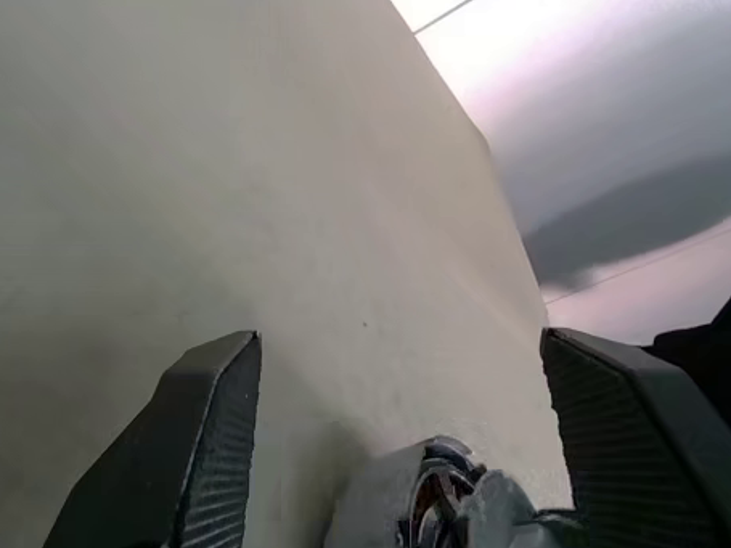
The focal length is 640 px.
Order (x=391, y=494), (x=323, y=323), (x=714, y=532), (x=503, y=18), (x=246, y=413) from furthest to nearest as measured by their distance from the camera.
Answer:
(x=503, y=18) → (x=323, y=323) → (x=391, y=494) → (x=246, y=413) → (x=714, y=532)

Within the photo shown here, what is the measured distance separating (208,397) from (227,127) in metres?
0.14

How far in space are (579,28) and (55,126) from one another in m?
0.63

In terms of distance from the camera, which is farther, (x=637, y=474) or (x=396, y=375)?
(x=396, y=375)

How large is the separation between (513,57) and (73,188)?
61.6 centimetres

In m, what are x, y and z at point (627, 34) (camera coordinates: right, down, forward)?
(0.267, -0.245, 0.655)

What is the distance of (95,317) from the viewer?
4.39 inches

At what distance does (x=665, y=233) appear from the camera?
0.89 metres

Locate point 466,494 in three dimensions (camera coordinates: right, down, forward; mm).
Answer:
(24, 54, 151)

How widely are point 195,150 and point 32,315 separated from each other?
8.1cm

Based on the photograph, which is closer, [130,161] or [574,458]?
[574,458]

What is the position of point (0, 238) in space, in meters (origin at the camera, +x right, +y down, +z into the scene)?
(-0.062, -0.006, 0.102)

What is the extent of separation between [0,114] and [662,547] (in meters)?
0.13

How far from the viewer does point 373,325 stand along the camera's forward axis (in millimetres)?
228

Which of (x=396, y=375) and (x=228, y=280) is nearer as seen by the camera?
(x=228, y=280)

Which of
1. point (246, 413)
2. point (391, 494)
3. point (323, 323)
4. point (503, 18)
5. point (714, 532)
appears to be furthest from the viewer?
point (503, 18)

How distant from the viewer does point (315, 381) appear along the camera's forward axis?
0.17 metres

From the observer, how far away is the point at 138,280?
0.13 meters

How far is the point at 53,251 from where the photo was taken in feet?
0.36

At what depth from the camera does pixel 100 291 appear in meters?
0.12

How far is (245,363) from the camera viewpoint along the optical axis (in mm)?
91

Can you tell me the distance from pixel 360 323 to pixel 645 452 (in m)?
0.15

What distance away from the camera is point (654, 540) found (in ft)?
0.23
